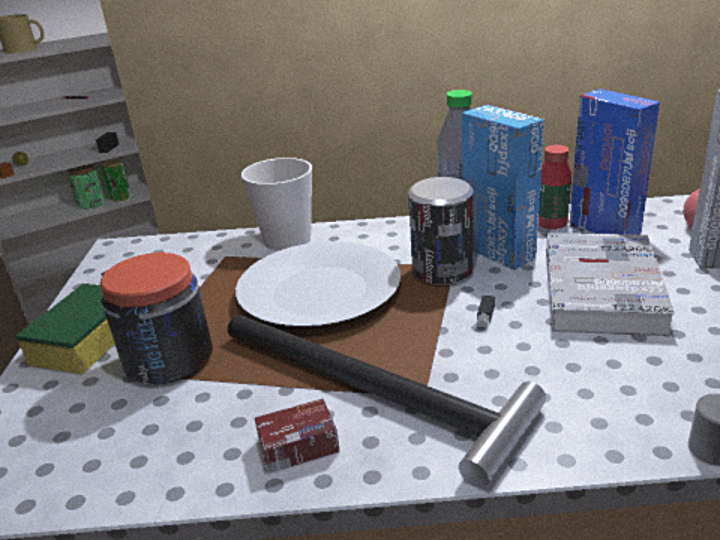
> Give me the range from the camera to the box @ (503, 182).
1: 127.9 cm 2: 346.9 cm 3: 210.7 cm 4: 77.7 cm
4
> Could you estimate how far the plate @ (318, 282) is from the camera?
1: 17.1 cm 2: 37.4 cm 3: 179.2 cm 4: 81.9 cm
4
> From the camera's viewpoint, is the cylinder @ (717, 429) closer in than the jar @ (156, 317)?
1: No 2: Yes
2
> Compute the norm of the vector from the box @ (503, 182) to the jar @ (156, 317).
1: 40.4 cm 2: 25.8 cm
1
> Tell me the distance between the camera and the spot at (332, 78).
1: 116.4 cm 2: 66.4 cm 3: 37.9 cm 4: 203.9 cm
1
> Which is closest to the camera between the spot at (290, 39) and the spot at (324, 255)?
1: the spot at (324, 255) 2: the spot at (290, 39)
1
